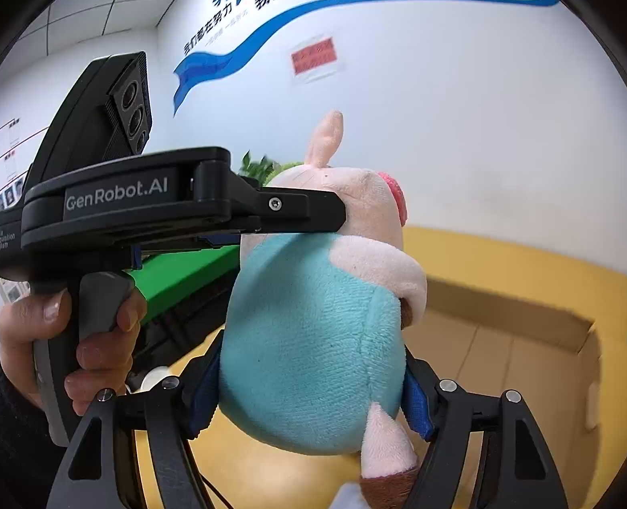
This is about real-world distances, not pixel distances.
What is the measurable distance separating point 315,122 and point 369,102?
0.254 meters

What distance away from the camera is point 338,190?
3.97 inches

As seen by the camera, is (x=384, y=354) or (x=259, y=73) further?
(x=259, y=73)

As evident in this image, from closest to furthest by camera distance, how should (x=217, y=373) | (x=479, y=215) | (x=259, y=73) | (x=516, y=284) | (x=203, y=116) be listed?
(x=217, y=373) < (x=516, y=284) < (x=479, y=215) < (x=259, y=73) < (x=203, y=116)

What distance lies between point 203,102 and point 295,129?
2.811ft

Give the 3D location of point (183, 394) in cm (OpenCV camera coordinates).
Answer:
(-4.5, 4.8, 6.5)

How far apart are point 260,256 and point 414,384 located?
8.0cm

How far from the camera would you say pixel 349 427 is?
0.070 m

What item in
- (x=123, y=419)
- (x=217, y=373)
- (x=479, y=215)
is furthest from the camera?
(x=479, y=215)

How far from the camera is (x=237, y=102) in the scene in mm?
1110

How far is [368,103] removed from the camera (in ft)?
2.412

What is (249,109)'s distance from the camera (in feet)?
3.557

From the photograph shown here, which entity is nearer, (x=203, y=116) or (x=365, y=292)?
(x=365, y=292)

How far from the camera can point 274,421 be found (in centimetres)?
7.6

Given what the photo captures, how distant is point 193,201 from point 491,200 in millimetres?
820

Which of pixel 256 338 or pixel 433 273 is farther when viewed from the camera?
pixel 433 273

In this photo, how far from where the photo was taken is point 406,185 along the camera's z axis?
79.9 centimetres

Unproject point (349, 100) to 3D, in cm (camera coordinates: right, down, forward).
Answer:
(13.5, -57.3, 77.3)

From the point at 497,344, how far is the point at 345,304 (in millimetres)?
389

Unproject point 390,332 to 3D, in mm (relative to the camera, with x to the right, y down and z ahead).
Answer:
(28, 27, 80)

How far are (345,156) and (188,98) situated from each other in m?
1.388

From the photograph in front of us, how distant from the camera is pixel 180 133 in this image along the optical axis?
1.621 meters

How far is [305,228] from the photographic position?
0.088 m
